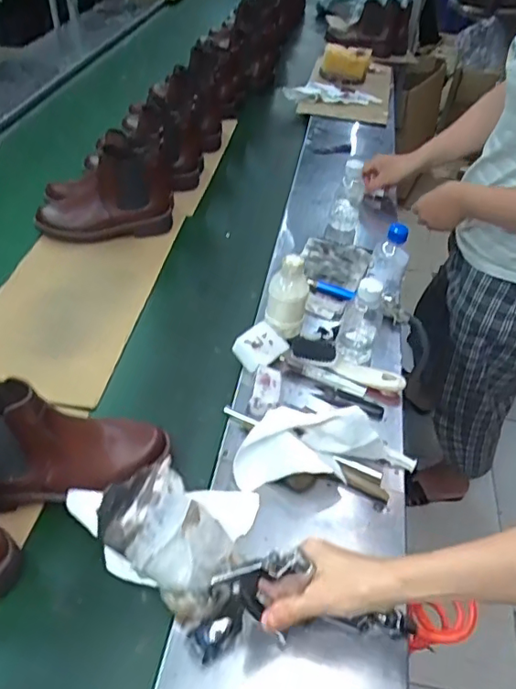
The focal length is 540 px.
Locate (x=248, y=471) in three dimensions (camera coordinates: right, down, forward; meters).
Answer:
(-0.011, 0.150, 0.642)

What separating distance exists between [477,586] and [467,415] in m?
0.845

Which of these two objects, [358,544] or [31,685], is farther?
[358,544]

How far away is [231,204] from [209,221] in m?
0.063

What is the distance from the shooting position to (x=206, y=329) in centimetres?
91.4

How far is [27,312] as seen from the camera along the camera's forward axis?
2.939 ft

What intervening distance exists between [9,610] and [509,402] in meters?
1.058

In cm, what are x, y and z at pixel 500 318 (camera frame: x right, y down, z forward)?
(43.9, -4.7, 97.9)

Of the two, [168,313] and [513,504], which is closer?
[168,313]

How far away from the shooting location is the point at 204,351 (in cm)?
87.0

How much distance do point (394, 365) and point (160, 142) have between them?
584 millimetres

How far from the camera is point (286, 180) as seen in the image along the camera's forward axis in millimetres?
1291

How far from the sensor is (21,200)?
1.278 m

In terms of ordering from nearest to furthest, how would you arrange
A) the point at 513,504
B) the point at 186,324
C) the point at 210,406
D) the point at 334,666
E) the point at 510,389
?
1. the point at 334,666
2. the point at 210,406
3. the point at 186,324
4. the point at 510,389
5. the point at 513,504

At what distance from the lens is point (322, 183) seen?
115.7 centimetres

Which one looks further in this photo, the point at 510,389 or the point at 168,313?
the point at 510,389

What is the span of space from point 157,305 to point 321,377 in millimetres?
343

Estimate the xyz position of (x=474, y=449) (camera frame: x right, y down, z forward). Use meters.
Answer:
(0.521, 0.252, 1.305)

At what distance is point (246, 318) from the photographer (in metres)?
0.909

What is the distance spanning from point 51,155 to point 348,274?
0.845 metres

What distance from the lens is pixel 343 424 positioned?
25.42 inches

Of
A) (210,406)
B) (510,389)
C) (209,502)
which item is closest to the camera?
(209,502)

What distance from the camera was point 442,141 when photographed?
1.068m
